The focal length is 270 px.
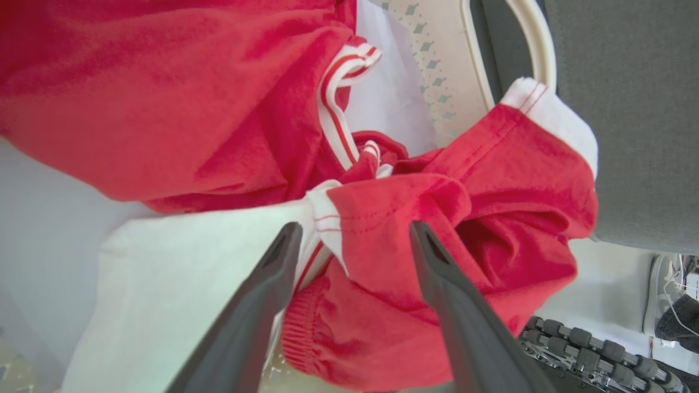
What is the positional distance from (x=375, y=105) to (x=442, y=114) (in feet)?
0.172

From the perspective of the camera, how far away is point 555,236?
13.5 centimetres

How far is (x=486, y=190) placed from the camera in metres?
0.133

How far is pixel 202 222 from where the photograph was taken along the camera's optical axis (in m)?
0.131

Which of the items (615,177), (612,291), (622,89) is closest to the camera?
(622,89)

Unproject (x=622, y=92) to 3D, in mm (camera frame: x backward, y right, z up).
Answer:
(-223, 238, 101)

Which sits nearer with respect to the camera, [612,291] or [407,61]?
[407,61]

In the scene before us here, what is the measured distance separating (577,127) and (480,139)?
0.050 metres

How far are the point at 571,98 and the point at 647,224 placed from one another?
14.8 cm

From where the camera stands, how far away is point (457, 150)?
135 mm

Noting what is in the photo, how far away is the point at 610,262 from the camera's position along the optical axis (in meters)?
0.571

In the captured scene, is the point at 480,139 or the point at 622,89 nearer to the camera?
the point at 480,139

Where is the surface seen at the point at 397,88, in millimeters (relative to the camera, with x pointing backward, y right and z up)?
(-201, 35, 90)

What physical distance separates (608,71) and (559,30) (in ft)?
0.189

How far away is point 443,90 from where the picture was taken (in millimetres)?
181

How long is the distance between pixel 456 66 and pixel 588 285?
0.604 meters

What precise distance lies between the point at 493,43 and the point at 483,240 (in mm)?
267

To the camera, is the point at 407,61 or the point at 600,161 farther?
the point at 600,161

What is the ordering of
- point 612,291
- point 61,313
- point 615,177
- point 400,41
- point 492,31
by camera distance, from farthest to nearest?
point 612,291 → point 492,31 → point 615,177 → point 400,41 → point 61,313

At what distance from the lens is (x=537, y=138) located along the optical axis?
133mm

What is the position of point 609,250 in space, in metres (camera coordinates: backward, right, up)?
(-0.573, 0.577, -0.098)

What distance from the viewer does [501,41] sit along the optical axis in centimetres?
28.4

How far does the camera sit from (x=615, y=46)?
21.4 cm
